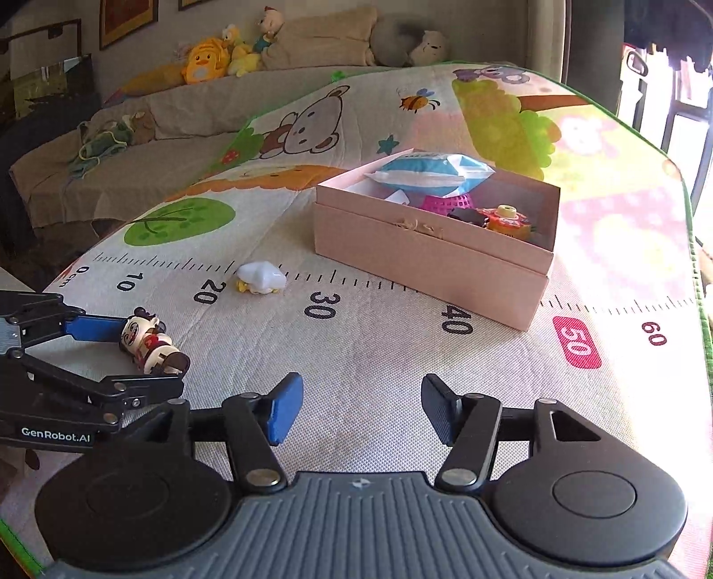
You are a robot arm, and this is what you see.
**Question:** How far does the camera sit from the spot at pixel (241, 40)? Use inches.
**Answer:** 46.5 inches

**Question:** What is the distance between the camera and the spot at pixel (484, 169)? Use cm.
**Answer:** 33.9 centimeters

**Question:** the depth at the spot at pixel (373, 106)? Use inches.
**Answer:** 23.8 inches

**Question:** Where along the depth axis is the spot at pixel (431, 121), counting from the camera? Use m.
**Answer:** 0.517 meters

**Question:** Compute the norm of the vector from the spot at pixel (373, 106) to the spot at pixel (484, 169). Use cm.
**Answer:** 38.3 centimeters

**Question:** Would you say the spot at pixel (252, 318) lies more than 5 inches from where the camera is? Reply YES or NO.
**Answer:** YES

